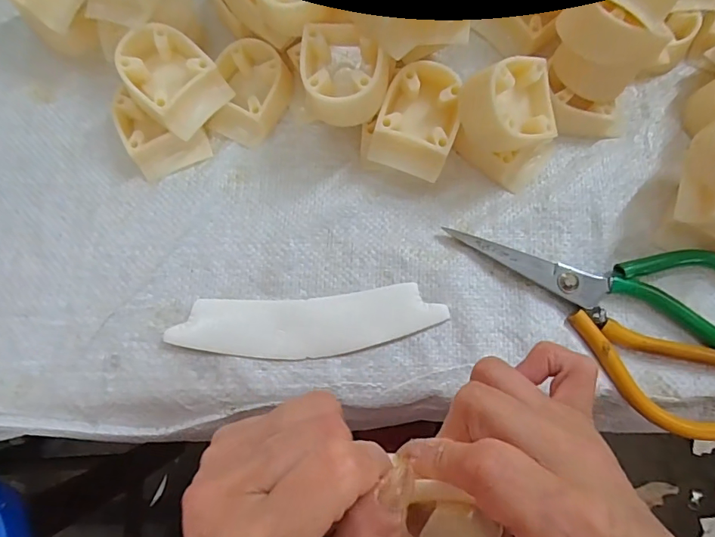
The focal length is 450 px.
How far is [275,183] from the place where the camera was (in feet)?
0.95

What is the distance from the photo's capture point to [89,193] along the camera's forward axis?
0.29m

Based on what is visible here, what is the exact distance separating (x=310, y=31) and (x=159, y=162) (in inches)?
4.81

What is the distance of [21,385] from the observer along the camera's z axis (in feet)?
0.83

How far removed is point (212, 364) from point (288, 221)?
9.6 cm

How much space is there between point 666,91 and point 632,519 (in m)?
0.28

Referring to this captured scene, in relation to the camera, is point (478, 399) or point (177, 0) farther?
point (177, 0)

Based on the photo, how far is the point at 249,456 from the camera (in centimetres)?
15.0

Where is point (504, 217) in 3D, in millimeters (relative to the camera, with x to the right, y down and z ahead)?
(91, -32, 281)

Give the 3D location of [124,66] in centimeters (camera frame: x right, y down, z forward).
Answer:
(-13.5, -11.7, 26.4)

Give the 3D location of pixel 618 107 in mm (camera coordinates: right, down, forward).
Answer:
(173, -107, 302)

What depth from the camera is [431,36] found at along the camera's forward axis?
25.5cm

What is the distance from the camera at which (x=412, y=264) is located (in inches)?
10.73

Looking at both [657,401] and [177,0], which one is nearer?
[657,401]

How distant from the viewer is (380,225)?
0.28 metres

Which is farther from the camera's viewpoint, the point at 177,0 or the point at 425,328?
the point at 177,0

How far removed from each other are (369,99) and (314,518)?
206mm

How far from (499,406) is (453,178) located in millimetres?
161

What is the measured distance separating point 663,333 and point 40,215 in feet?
1.26

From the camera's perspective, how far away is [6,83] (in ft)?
1.01

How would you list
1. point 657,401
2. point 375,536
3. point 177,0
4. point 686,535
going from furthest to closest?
point 686,535
point 177,0
point 657,401
point 375,536

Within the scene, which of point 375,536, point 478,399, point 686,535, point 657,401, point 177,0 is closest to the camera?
point 375,536

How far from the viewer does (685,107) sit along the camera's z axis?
29.8cm
